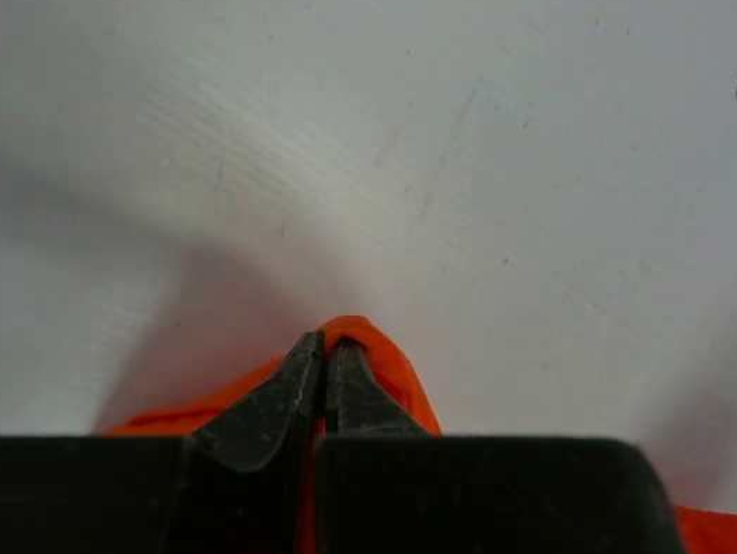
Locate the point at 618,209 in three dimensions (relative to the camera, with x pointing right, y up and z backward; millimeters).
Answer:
(129, 35, -288)

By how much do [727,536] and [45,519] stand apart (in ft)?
1.49

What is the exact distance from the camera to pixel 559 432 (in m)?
0.33

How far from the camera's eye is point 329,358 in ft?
0.45

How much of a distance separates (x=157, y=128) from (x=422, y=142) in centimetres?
10.4

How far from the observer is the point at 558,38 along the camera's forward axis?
24.2 cm

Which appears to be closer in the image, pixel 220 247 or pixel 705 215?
pixel 220 247

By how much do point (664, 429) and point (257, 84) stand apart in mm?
338

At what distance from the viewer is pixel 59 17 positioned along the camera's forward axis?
164 mm

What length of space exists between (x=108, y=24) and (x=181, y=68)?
25 mm

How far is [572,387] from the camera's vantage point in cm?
31.4

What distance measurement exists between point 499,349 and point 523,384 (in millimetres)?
31

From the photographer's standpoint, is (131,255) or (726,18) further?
(726,18)

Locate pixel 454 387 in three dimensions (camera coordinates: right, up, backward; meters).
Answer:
(0.043, -0.055, -0.276)

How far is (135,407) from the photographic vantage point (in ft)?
0.68

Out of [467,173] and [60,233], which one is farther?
[467,173]

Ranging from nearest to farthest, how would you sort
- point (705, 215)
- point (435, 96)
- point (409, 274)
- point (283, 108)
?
point (283, 108) < point (435, 96) < point (409, 274) < point (705, 215)

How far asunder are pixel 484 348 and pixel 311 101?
14.7 centimetres

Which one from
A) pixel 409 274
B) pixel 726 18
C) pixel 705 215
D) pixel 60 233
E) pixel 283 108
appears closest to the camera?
pixel 60 233

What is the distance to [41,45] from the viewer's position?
0.16 metres

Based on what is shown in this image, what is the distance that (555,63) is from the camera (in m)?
0.25

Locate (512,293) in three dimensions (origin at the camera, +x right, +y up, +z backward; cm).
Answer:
(7.1, -0.8, -27.4)

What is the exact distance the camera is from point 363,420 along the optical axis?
0.09 m
